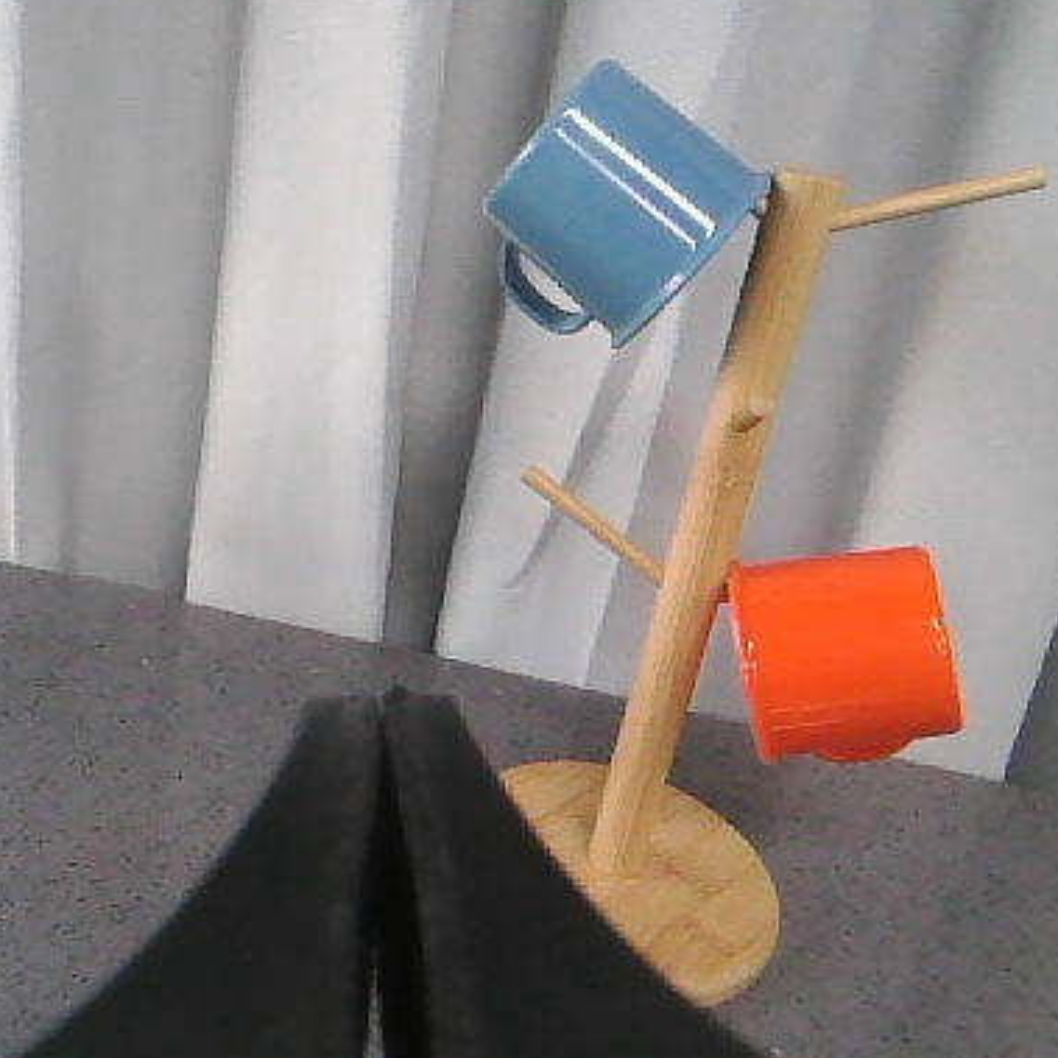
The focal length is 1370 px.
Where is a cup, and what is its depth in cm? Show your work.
Position in the image: (618, 196)
Edges: (525, 146), (687, 278)
Apparent size = √((687 - 525)² + (278 - 146)²) = 209 px
True size ≈ 6.6 cm
Distance = focal length · true size / apparent size = 1370 · 6.6 / 209 = 43.3 cm
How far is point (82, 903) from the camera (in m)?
0.505
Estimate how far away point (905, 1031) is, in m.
0.508
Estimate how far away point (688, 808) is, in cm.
59.1
